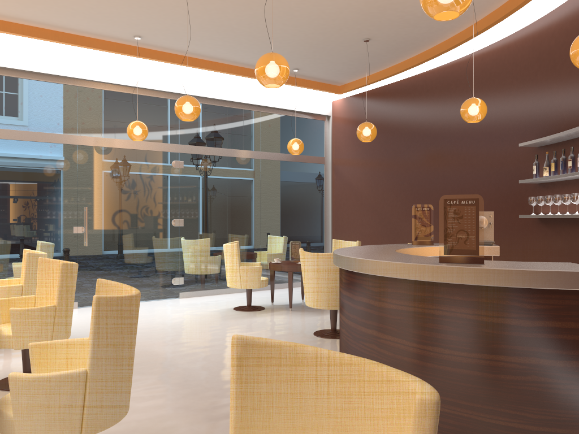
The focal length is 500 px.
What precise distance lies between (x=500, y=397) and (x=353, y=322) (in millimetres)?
1130

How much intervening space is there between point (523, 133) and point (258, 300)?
474 centimetres

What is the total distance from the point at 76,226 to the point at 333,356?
7.07 metres

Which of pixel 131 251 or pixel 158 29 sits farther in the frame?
pixel 131 251

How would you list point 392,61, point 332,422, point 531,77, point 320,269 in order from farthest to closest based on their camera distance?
point 392,61
point 531,77
point 320,269
point 332,422

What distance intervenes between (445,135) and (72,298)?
596 cm

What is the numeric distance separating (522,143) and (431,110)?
2.36 metres

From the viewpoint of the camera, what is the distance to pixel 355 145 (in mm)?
9817

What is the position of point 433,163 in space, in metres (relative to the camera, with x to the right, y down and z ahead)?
(2.34, -0.87, 8.11)

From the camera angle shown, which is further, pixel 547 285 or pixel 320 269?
pixel 320 269

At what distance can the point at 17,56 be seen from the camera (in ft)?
23.4

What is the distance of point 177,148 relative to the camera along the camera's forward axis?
8571 mm

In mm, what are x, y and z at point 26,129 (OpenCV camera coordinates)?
(-3815, -1266, 7268)

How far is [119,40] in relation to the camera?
7412 mm

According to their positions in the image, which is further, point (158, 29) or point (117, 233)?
point (117, 233)

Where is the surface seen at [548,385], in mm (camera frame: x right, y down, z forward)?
(1381, 899, 2672)

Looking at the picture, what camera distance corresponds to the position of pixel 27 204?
7.27m

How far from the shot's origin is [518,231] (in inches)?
255

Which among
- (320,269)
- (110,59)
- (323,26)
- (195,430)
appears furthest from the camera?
(110,59)

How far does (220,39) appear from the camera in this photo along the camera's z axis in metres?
7.35

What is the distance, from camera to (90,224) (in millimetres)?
7770

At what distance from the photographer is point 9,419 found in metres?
2.32

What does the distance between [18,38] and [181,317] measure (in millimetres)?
4490
